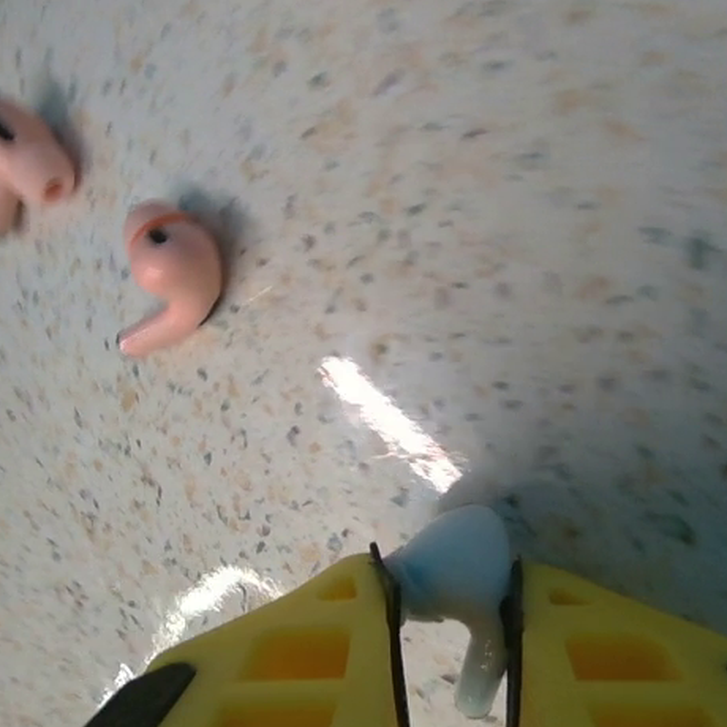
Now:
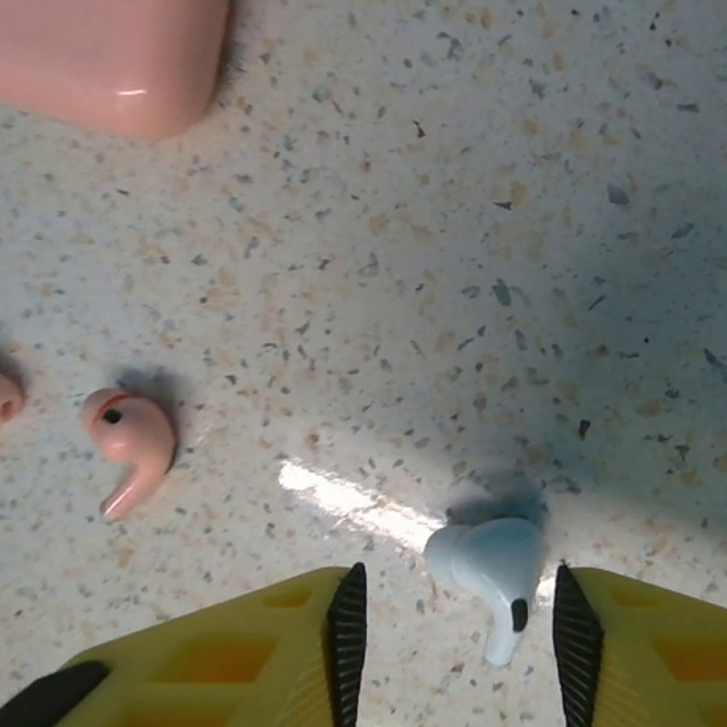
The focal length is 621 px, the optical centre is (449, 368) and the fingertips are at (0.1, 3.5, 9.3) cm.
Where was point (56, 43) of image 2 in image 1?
out of view
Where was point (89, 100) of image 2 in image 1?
out of view
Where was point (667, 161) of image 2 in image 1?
out of view
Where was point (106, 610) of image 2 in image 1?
[94, 448]
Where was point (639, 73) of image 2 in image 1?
out of view
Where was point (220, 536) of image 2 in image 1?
[235, 419]
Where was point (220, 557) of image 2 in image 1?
[228, 442]
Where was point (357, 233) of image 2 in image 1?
[532, 106]
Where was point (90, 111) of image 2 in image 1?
out of view
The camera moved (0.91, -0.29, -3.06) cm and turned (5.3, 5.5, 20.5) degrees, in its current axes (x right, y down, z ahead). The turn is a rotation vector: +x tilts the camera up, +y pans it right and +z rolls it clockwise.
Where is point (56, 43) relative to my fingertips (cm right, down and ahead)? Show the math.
Match in image 1: out of view, so can't triangulate
Depth ≈ 11.2 cm
Right of the camera = (x - centre x) * depth / focal length = (56 - 449) * 11.2 / 621 = -7.1 cm
Down from the camera = (y - centre y) * depth / focal length = (43 - 368) * 11.2 / 621 = -5.9 cm
From the fingertips = (right, down, depth) - fingertips = (-7.1, -5.9, 11.2) - (0.1, 3.5, 9.3) = (-7.2, -9.4, 1.9) cm
Between the fingers? no
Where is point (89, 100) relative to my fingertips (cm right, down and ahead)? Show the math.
Match in image 1: out of view, so can't triangulate
Depth ≈ 11.5 cm
Right of the camera = (x - centre x) * depth / focal length = (89 - 449) * 11.5 / 621 = -6.7 cm
Down from the camera = (y - centre y) * depth / focal length = (100 - 368) * 11.5 / 621 = -5.0 cm
From the fingertips = (right, down, depth) - fingertips = (-6.7, -5.0, 11.5) - (0.1, 3.5, 9.3) = (-6.8, -8.5, 2.2) cm
Between the fingers? no
